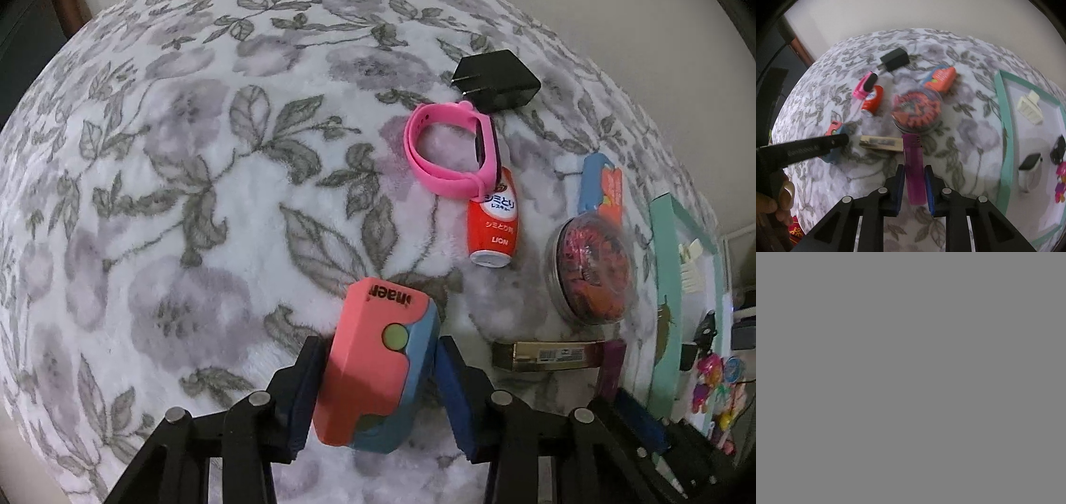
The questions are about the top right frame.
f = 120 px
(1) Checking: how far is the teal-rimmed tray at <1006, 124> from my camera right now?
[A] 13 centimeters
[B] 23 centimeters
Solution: A
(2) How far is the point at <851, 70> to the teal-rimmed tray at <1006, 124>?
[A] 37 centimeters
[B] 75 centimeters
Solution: A
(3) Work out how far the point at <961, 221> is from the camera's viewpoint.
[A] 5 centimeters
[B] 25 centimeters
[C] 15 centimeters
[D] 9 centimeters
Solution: A
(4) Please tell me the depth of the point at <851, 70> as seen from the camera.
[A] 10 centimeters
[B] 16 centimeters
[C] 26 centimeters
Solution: C
